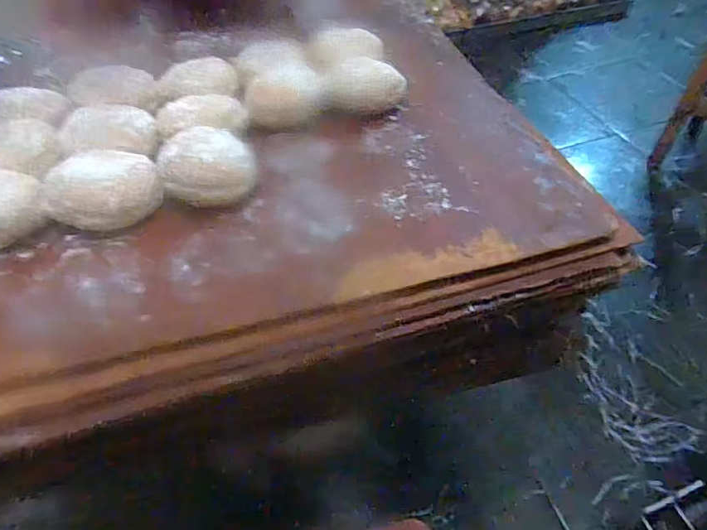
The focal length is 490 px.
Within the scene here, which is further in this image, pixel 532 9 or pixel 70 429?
pixel 532 9

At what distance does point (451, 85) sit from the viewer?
60.4cm

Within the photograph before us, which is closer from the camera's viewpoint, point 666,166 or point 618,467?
point 618,467

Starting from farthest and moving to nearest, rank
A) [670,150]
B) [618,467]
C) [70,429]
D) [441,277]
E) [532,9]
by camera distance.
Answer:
[532,9], [670,150], [618,467], [441,277], [70,429]

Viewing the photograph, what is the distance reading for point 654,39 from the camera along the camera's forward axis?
68.74 inches

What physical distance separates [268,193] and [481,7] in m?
1.897

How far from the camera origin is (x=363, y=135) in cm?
52.2

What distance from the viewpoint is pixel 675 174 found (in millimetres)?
1234

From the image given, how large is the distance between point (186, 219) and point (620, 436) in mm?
814

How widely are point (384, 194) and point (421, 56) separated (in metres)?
0.305

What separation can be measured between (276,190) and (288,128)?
0.356 feet

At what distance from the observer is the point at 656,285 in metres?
1.053

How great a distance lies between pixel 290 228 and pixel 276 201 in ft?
0.126

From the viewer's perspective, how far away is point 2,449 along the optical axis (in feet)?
0.978

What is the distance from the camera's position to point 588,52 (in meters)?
1.796

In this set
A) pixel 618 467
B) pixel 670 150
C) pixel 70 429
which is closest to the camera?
pixel 70 429

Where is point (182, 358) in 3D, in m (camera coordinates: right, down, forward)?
(-0.120, 0.066, 0.360)

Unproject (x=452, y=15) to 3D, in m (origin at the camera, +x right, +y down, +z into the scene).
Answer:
(0.404, -1.009, 1.965)

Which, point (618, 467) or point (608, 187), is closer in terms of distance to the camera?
point (618, 467)

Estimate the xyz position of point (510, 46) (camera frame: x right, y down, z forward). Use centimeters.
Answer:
(64.1, -88.7, 195.7)

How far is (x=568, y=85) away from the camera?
171.6cm

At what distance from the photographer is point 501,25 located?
6.513 feet

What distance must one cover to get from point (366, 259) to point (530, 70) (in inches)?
69.28
